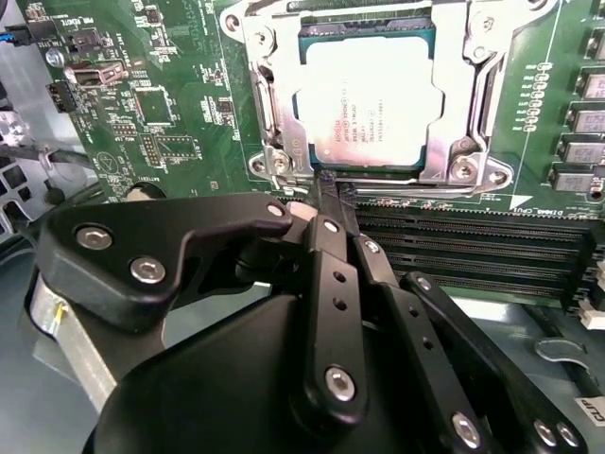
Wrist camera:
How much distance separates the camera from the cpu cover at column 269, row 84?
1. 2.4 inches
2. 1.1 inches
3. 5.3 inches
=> 3
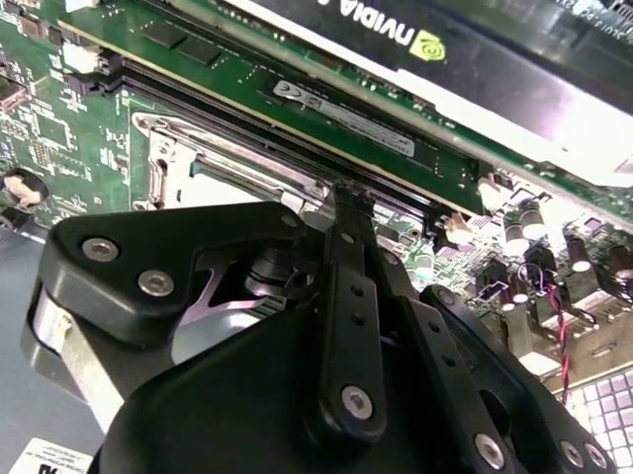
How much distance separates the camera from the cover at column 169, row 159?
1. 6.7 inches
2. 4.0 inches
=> 1
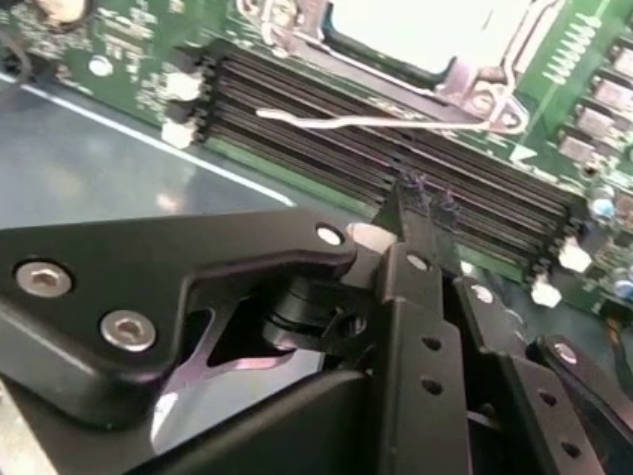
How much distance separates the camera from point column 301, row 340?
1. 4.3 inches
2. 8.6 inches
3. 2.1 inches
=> 1
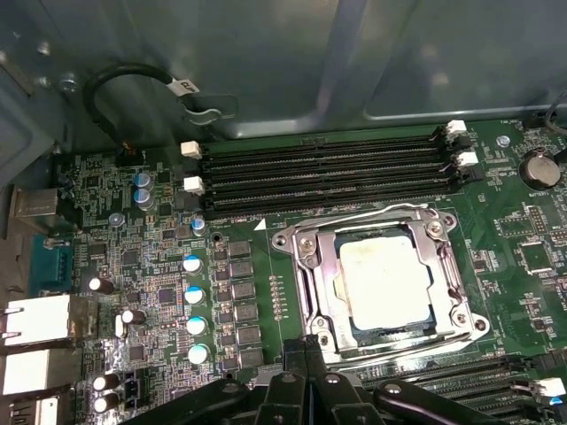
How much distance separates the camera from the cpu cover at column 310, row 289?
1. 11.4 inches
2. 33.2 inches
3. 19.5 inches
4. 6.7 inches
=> 4
